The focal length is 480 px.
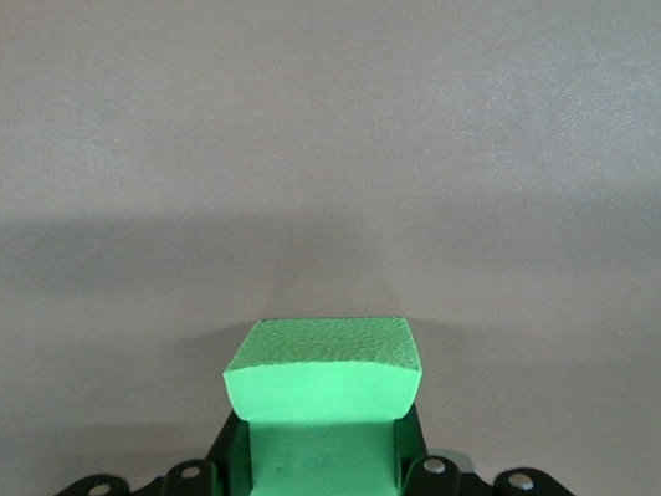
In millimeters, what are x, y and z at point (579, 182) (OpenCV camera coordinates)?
(99, -26, 186)

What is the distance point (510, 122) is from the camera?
18.4 centimetres

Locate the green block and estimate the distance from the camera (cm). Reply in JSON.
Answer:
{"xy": [324, 379], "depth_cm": 13.3}

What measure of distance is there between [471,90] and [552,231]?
0.065 m

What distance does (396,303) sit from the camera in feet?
0.644

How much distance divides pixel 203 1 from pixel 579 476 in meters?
0.251

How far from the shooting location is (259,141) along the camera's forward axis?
19.0cm

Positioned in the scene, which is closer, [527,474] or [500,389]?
[527,474]

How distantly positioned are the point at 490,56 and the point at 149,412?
0.659ft

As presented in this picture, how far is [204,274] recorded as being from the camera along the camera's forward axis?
19.8 centimetres

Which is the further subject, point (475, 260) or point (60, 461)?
point (60, 461)

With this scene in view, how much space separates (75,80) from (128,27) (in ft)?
0.095

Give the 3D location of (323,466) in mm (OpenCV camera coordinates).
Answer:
(-2, 62, 136)

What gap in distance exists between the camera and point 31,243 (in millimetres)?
199

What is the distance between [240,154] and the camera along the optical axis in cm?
19.1

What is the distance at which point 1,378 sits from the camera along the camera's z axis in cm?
20.8

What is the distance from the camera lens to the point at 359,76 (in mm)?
184

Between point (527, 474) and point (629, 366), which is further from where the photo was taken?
point (629, 366)
